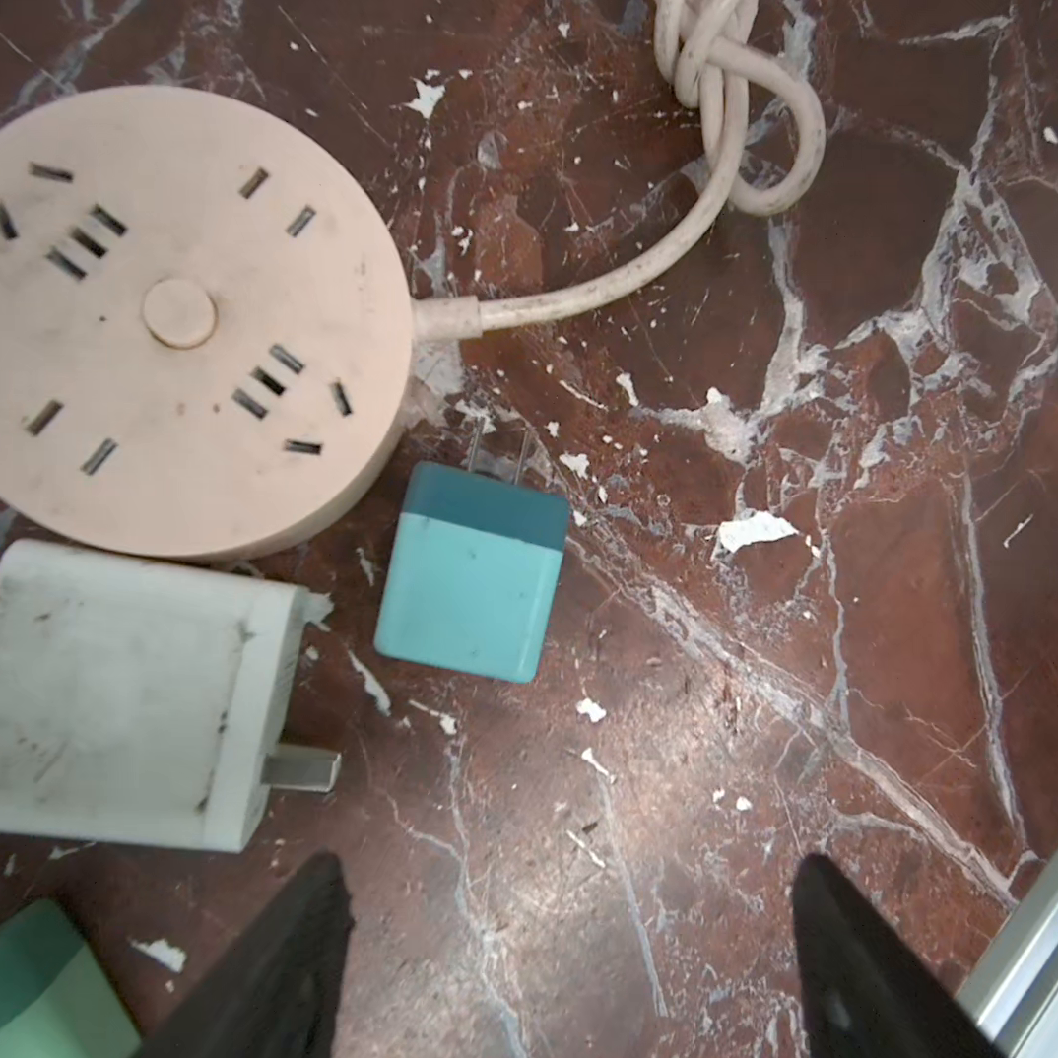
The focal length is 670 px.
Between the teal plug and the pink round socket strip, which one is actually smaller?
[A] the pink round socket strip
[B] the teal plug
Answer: B
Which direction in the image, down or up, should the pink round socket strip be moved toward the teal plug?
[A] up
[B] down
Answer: B
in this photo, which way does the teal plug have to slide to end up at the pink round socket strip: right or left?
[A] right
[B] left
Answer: B
